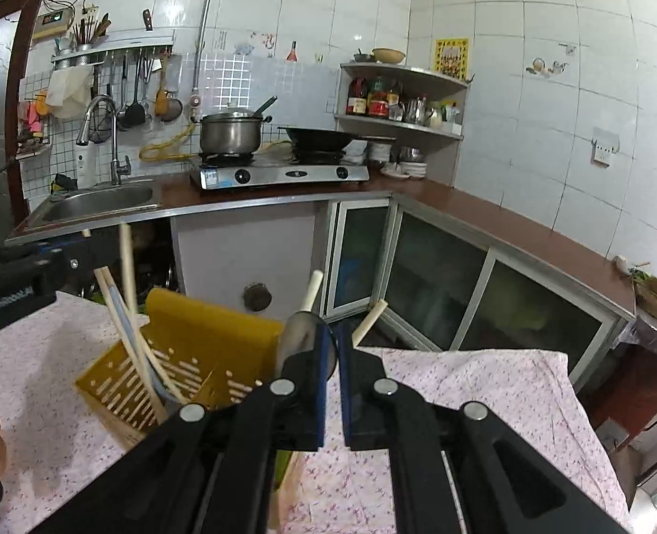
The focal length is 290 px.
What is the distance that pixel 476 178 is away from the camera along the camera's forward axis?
1.43 m

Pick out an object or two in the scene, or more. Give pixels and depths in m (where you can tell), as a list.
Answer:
- sink (96,201): 0.788 m
- yellow slotted utensil holder (167,360): 0.198 m
- pink-clothed table (469,393): 0.314 m
- L-shaped counter (494,213): 1.176 m
- metal spoon (297,336)
- gas stove (281,173): 0.999 m

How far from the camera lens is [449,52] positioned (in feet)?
4.28

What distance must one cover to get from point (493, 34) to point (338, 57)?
36.53 inches

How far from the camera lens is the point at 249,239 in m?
1.04

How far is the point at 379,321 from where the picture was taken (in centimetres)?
150.0

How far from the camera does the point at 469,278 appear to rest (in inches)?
40.41

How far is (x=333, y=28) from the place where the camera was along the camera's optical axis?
124.7 centimetres

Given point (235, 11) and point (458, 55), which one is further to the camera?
point (458, 55)

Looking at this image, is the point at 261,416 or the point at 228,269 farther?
the point at 228,269

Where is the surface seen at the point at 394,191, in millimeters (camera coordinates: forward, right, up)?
(1257, 296, 338)

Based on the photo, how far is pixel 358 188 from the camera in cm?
118.4

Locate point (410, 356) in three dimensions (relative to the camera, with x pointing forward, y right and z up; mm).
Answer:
(375, 112, -122)

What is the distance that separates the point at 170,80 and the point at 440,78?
4.485ft

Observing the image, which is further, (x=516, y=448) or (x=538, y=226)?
(x=538, y=226)

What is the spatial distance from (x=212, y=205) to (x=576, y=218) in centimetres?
153.2

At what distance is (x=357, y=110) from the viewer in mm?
1478

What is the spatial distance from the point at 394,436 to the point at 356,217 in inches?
46.29
